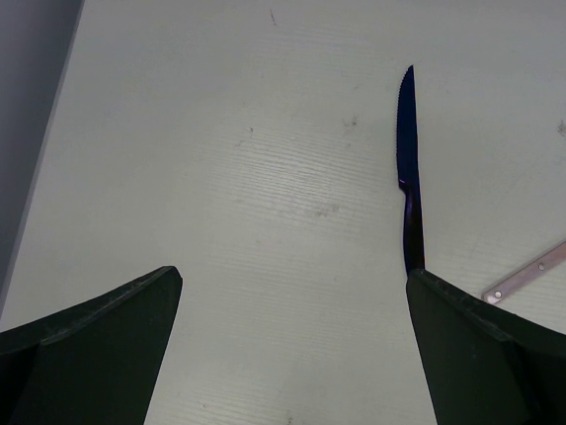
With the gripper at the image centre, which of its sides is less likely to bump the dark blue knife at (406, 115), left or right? left
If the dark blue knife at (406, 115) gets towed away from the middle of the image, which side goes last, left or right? left
